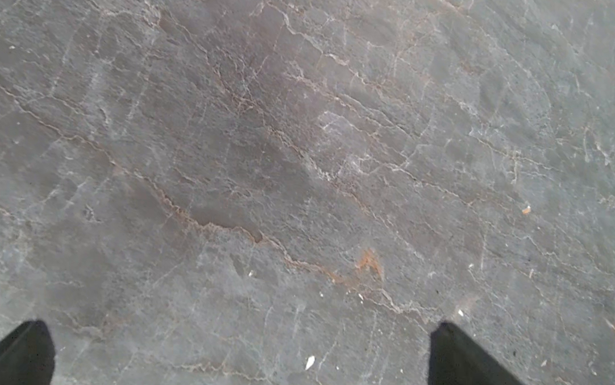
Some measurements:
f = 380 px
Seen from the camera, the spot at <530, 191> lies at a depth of 0.309 meters.
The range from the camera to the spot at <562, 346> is 0.319 meters.
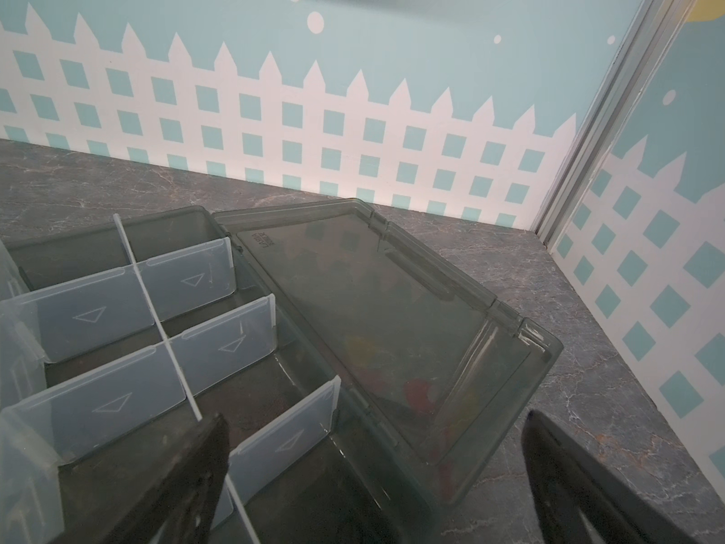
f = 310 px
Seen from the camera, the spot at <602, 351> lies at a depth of 0.292 meters.
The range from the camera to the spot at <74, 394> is 0.152 meters.
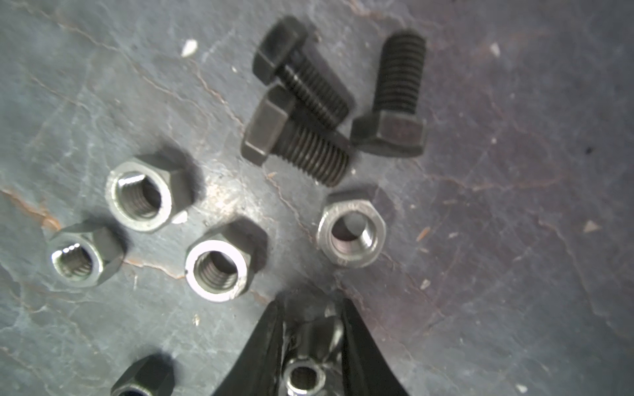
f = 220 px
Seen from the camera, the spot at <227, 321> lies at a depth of 0.100 meters.
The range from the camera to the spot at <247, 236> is 0.092 meters.
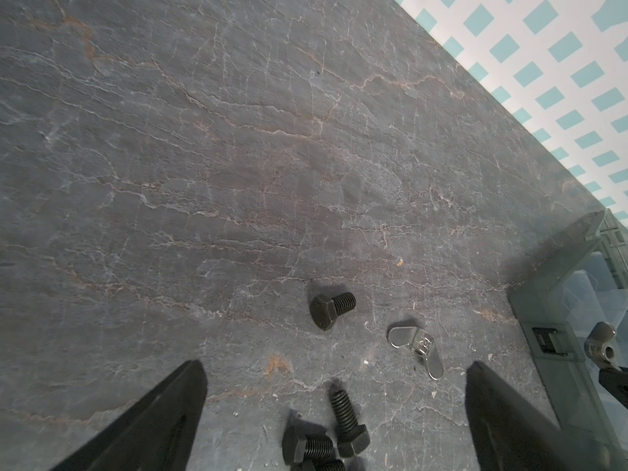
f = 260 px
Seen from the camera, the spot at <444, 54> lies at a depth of 0.374 meters.
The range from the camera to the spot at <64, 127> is 0.172 meters.
